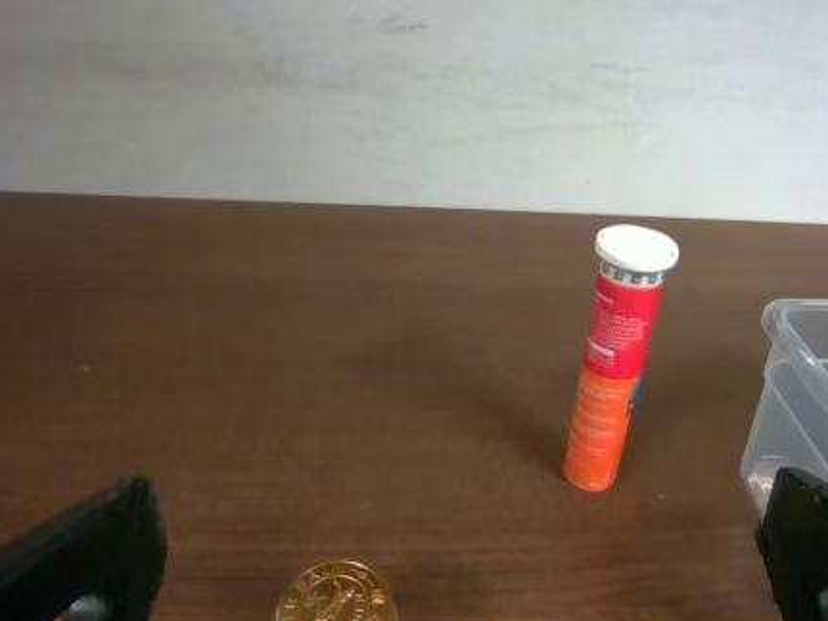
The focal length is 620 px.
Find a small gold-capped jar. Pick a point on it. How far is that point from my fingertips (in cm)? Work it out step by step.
Where the fingertips would meet: pixel (462, 505), depth ≈ 9.5 cm
Small gold-capped jar: pixel (338, 597), depth ≈ 20.7 cm
Forward = object depth - fingertip depth = 20.7 - 9.5 = 11.2 cm
Right of the fingertips ≈ -4.3 cm
Down from the fingertips ≈ 7.1 cm
Total distance = √(forward² + right² + down²) = √(11.2² + (-4.3)² + 7.1²) = 13.9 cm
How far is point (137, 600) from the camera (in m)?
0.09
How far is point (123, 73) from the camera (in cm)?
56.3
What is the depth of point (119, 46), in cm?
55.1
